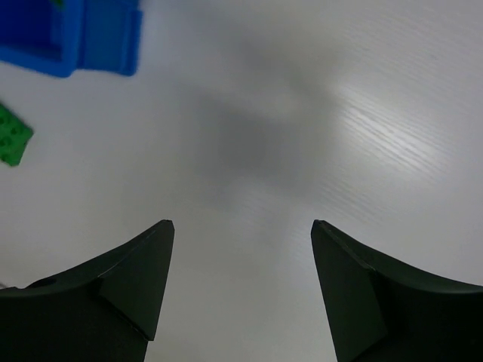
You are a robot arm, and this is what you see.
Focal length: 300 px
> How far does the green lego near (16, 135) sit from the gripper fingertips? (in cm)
28.7
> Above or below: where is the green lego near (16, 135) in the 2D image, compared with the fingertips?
above
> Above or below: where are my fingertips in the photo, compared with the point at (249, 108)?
below
